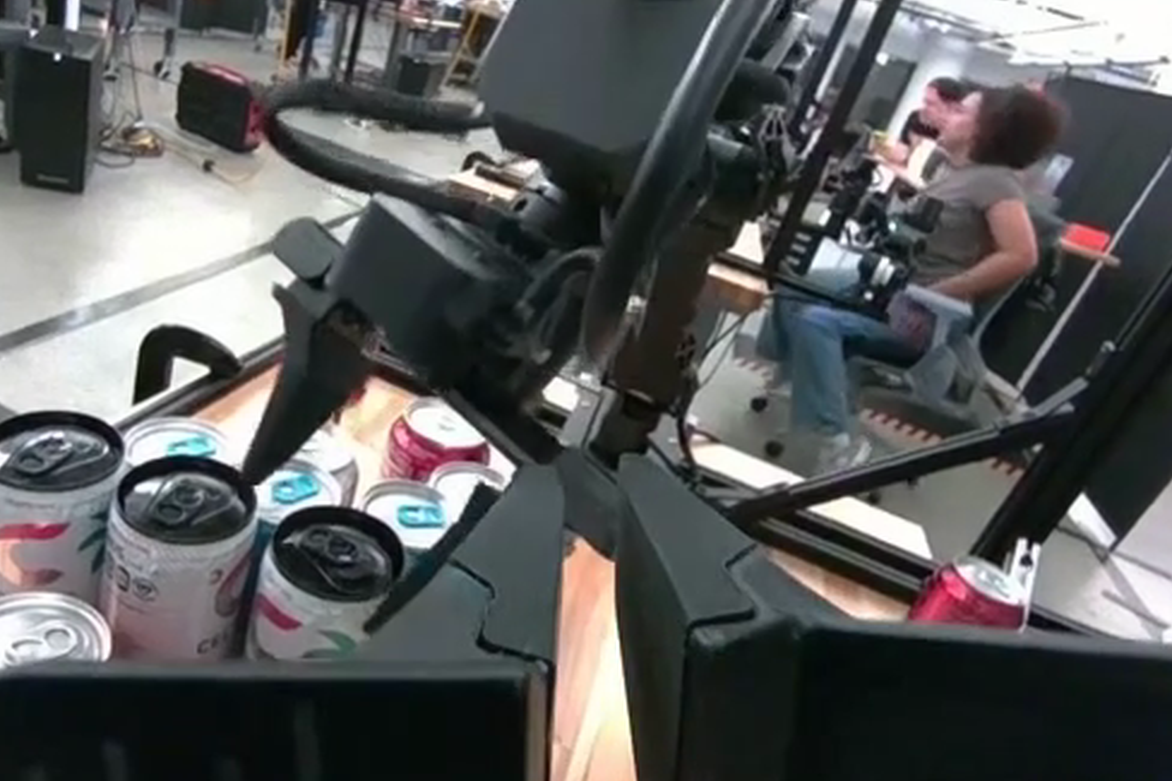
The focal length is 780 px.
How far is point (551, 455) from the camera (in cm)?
26.2
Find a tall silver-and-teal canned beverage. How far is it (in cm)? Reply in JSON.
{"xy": [166, 436], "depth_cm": 38.1}
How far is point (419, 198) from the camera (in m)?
0.26
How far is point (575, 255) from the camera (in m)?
0.26
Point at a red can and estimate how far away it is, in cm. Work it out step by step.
Pixel: (973, 592)
Opposite edges: (925, 588), (1026, 596)
Apparent size = sqrt((1026 - 925)**2 + (596 - 588)**2) = 101 px
Physical size ~ 7.6 cm
Distance = focal length * physical size / apparent size = 780 * 7.6 / 101 = 58.7 cm
